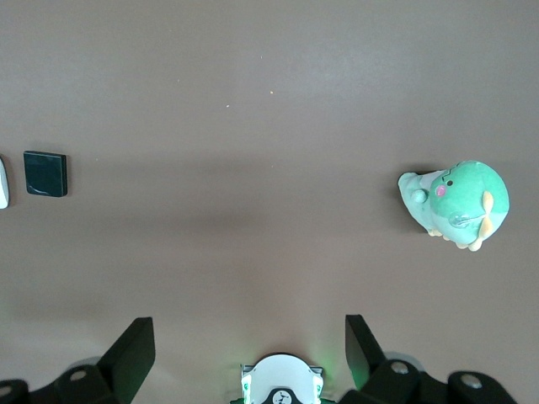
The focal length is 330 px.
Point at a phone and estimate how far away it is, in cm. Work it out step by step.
Location: (45, 173)
Edge pixels: (45, 152), (45, 195)
Apparent size = 195 − 152 = 43 px
Physical size ≈ 8.4 cm
Distance from the camera = focal length × physical size / apparent size = 330 × 8.4 / 43 = 64.5 cm
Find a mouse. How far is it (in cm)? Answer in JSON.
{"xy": [2, 183], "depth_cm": 63.1}
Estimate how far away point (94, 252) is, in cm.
68.2
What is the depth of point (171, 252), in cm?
67.6
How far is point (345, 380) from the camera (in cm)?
75.3
